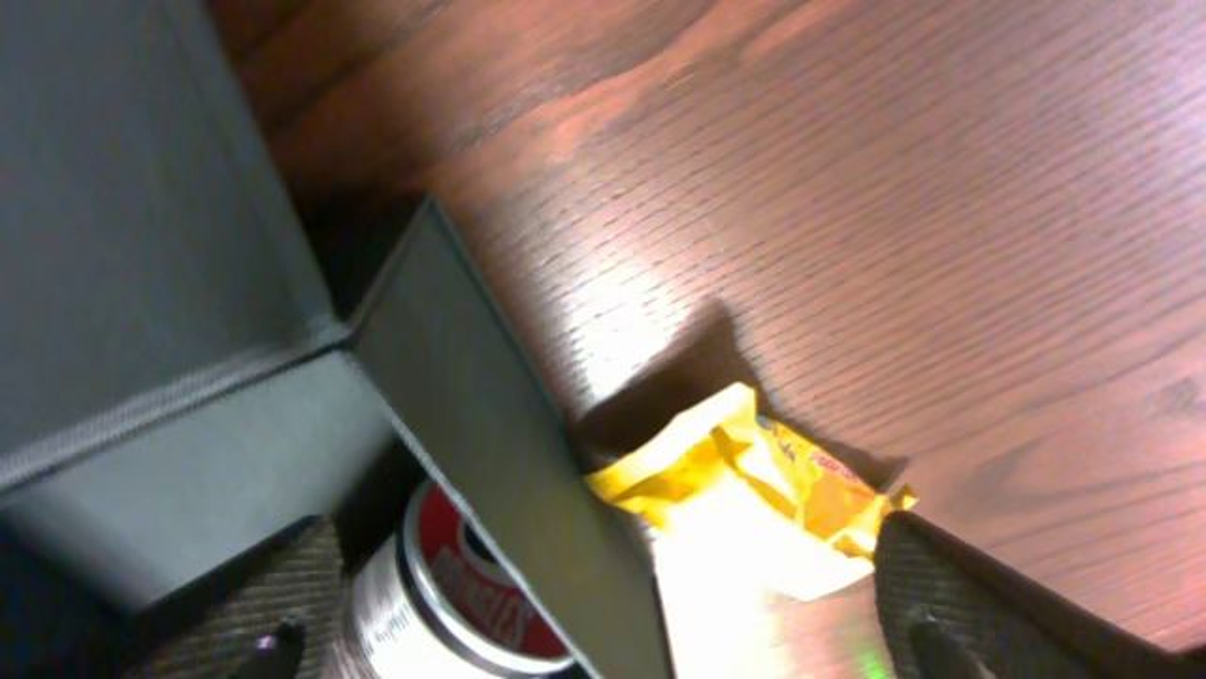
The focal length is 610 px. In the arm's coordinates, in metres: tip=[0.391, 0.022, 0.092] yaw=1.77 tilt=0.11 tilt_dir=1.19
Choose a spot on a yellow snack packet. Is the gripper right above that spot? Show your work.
Yellow snack packet: at (726, 463)
Spot straight below the gripper: (569, 290)
Error right in the image ≈ 0.047 m
Error up in the image ≈ -0.049 m
Image right, in the arm's axes = (cos(yaw), sin(yaw)) = (cos(1.77), sin(1.77)) = (-0.198, 0.980)
Image up, in the arm's axes = (-sin(yaw), cos(yaw)) = (-0.980, -0.198)
Move = error right · image right + error up · image up = 0.047 · (-0.198, 0.980) + (-0.049) · (-0.980, -0.198) = (0.039, 0.056) m
New position = tip + move = (0.391, 0.022) + (0.039, 0.056) = (0.430, 0.078) m
Distance to move = √(0.039² + 0.056²) = 0.068 m
Lined up (within 0.02 m)? 0.068 ≥ 0.02, so no
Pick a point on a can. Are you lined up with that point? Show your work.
Can: at (445, 621)
Spot straight below the gripper: (569, 290)
Error right in the image ≈ -0.037 m
Error up in the image ≈ -0.067 m
Image right, in the arm's axes = (cos(yaw), sin(yaw)) = (cos(1.77), sin(1.77)) = (-0.198, 0.980)
Image up, in the arm's axes = (-sin(yaw), cos(yaw)) = (-0.980, -0.198)
Move = error right · image right + error up · image up = -0.037 · (-0.198, 0.980) + (-0.067) · (-0.980, -0.198) = (0.073, -0.023) m
New position = tip + move = (0.391, 0.022) + (0.073, -0.023) = (0.464, -0.001) m
Distance to move = √(0.073² + (-0.023)²) = 0.077 m
Lined up (within 0.02 m)? 0.077 ≥ 0.02, so no
